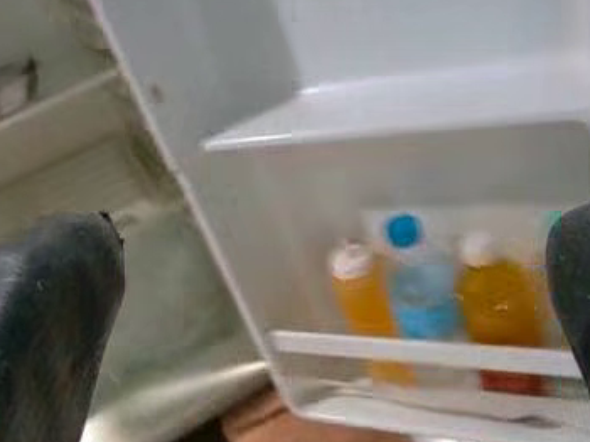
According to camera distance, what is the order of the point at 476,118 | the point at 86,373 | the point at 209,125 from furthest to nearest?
the point at 209,125 > the point at 476,118 > the point at 86,373

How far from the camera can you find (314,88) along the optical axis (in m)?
0.551

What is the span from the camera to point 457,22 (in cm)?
46.7

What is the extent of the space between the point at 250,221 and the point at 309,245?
66 millimetres

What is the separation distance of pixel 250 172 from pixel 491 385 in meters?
0.291

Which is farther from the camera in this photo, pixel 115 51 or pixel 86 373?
pixel 115 51

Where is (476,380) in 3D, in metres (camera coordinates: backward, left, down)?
(-0.623, -0.166, 0.146)

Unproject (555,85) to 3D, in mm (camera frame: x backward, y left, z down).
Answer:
(-435, -168, -88)

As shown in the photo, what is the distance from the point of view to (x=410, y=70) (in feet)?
1.666

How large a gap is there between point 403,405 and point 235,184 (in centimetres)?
27.9

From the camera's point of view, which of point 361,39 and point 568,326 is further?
point 361,39

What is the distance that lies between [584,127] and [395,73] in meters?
0.141

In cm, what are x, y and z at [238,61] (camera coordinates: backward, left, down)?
(-54.5, 4.5, -12.9)

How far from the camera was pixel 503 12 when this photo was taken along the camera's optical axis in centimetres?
44.8

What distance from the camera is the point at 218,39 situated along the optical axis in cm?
53.6

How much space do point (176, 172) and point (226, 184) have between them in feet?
0.146

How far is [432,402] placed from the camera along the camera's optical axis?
646 mm

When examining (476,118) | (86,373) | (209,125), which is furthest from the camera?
(209,125)

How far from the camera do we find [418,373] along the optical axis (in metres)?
0.655

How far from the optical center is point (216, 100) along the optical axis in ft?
1.797

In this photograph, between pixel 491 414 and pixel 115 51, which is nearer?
pixel 115 51

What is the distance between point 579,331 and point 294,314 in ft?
1.881

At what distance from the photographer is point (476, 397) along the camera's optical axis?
625 mm
